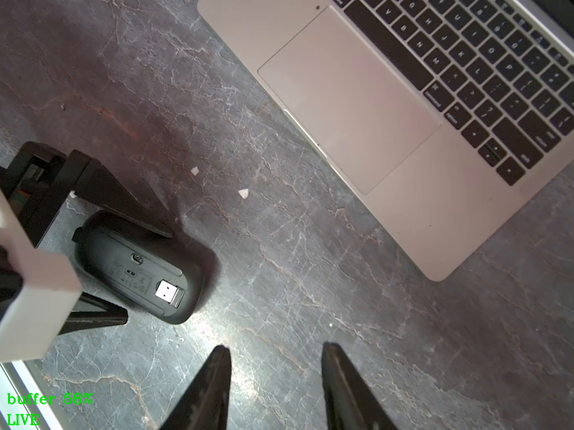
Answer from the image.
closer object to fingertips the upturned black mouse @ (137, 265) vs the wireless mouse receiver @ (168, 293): wireless mouse receiver
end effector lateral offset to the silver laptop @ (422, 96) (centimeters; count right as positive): 12
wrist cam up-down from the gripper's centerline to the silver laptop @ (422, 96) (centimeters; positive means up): 8
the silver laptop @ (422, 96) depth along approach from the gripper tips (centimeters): 17
